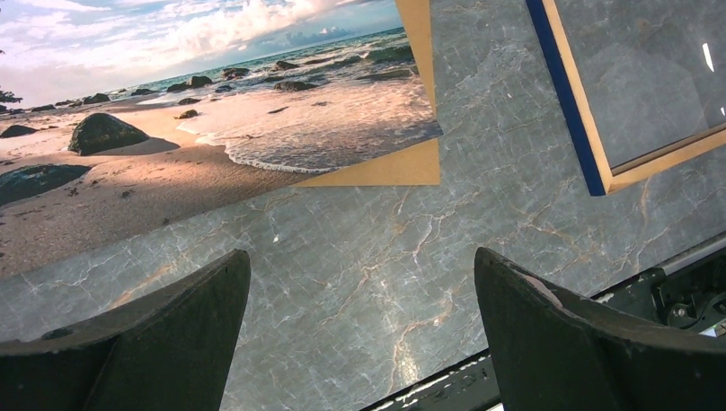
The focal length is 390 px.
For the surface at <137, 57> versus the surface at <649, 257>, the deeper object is the surface at <649, 257>.
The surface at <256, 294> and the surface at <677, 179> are 482 millimeters apart.
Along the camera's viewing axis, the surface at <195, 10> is 311 millimeters out.
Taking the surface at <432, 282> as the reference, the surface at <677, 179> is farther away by 93 millimeters.
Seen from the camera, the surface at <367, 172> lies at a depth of 340 millimeters.
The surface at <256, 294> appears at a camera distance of 310 millimeters.
